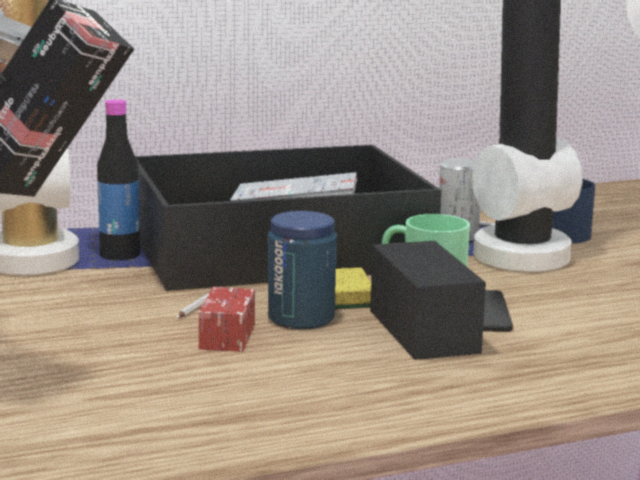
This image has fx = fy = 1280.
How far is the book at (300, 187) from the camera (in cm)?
193.1
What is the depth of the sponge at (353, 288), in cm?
169.4
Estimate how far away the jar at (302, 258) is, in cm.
163.8
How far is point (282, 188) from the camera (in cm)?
190.9
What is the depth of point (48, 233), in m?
1.83
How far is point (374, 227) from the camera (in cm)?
181.6
